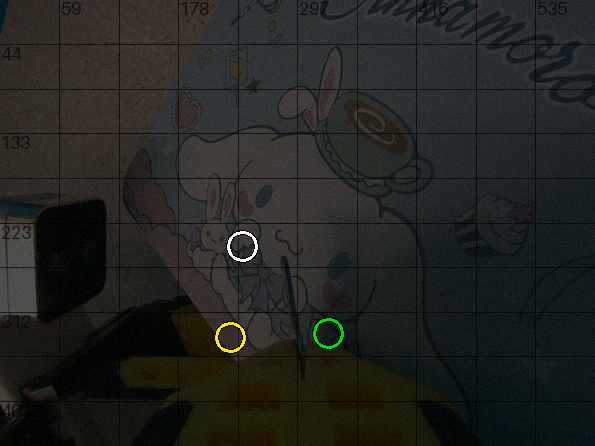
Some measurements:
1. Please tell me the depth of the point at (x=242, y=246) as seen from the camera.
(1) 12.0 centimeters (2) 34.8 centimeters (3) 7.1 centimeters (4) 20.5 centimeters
(1)
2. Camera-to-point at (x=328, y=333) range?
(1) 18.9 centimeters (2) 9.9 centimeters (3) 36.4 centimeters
(2)
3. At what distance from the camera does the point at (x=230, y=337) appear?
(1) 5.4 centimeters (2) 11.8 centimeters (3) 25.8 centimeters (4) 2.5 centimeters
(2)
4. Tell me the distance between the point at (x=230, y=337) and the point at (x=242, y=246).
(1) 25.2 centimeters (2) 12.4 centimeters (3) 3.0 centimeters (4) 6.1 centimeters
(3)
